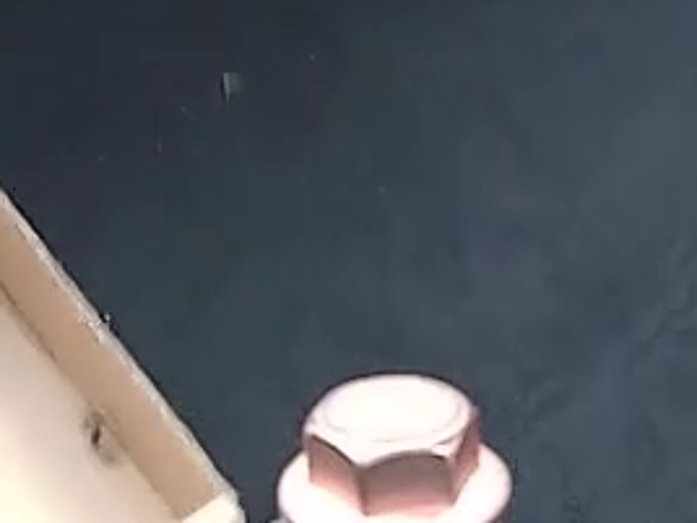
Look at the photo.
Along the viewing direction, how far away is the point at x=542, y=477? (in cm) 27.8 centimetres.
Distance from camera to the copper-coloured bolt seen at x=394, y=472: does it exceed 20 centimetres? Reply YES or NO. NO.
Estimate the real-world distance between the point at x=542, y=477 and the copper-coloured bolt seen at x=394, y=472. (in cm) 17.6 centimetres.
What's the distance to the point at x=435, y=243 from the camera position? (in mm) 319 millimetres.
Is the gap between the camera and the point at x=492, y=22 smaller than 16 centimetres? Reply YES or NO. NO.
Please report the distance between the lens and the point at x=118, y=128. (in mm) 334 millimetres.
